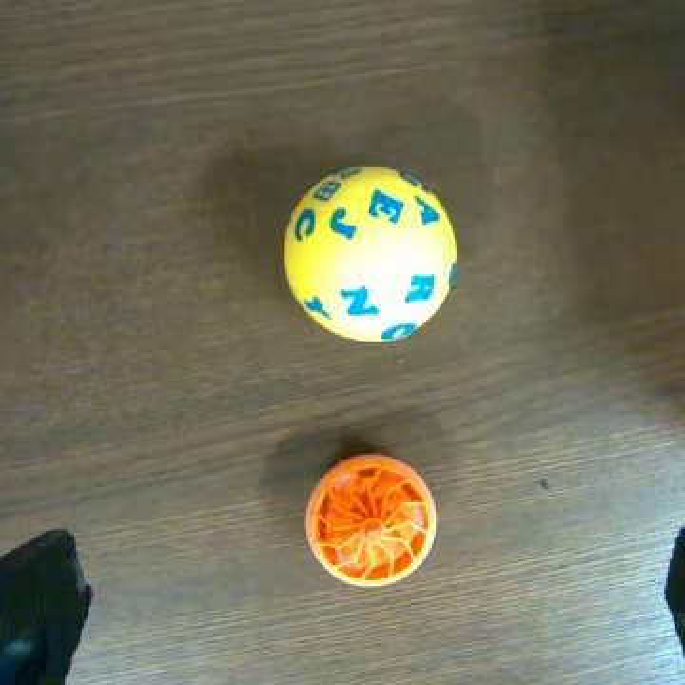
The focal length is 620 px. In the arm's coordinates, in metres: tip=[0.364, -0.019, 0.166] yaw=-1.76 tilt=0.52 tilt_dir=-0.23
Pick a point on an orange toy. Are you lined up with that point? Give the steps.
Orange toy: pixel (370, 520)
Spot straight below the gripper: (371, 453)
Offset right in the picture ≈ 0.000 m
Offset up in the picture ≈ -0.025 m
Picture right, in the arm's axes = (cos(yaw), sin(yaw)) = (cos(-1.76), sin(-1.76)) = (-0.188, -0.982)
Picture up, in the arm's axes = (-sin(yaw), cos(yaw)) = (0.982, -0.188)
Move = offset right × picture right + offset up × picture up = 0.000 × (-0.188, -0.982) + (-0.025) × (0.982, -0.188) = (-0.025, 0.005) m
Target = tip + move = (0.364, -0.019) + (-0.025, 0.005) = (0.339, -0.014) m
Distance to move = √((-0.025)² + 0.005²) = 0.025 m
Lined up (within 0.02 m)? 0.025 ≥ 0.02, so no
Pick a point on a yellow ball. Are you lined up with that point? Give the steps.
Yellow ball: pixel (370, 244)
Spot straight below the gripper: (371, 453)
Offset right in the picture ≈ -0.002 m
Offset up in the picture ≈ 0.075 m
Picture right, in the arm's axes = (cos(yaw), sin(yaw)) = (cos(-1.76), sin(-1.76)) = (-0.188, -0.982)
Picture up, in the arm's axes = (-sin(yaw), cos(yaw)) = (0.982, -0.188)
Move = offset right × picture right + offset up × picture up = -0.002 × (-0.188, -0.982) + 0.075 × (0.982, -0.188) = (0.074, -0.012) m
Target = tip + move = (0.364, -0.019) + (0.074, -0.012) = (0.438, -0.031) m
Distance to move = √(0.074² + (-0.012)²) = 0.075 m
Lined up (within 0.02 m)? 0.075 ≥ 0.02, so no
